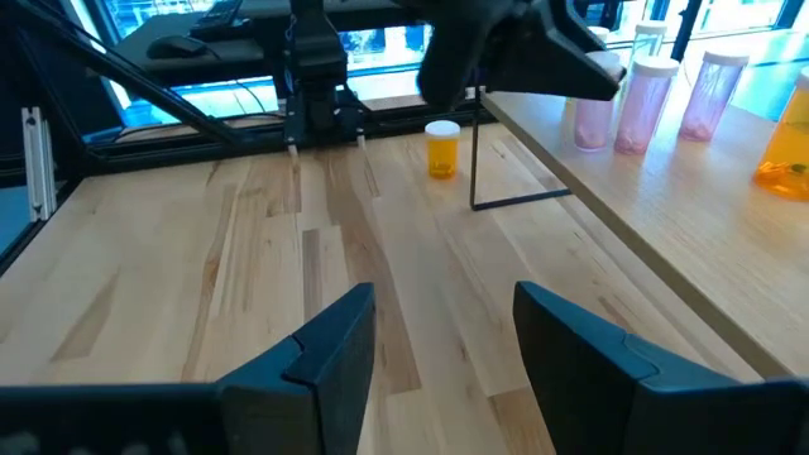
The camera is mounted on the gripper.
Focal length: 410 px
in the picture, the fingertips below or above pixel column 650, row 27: Below.
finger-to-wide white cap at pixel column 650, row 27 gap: 14 in.
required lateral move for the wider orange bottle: Right.
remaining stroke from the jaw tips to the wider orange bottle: 6 in.
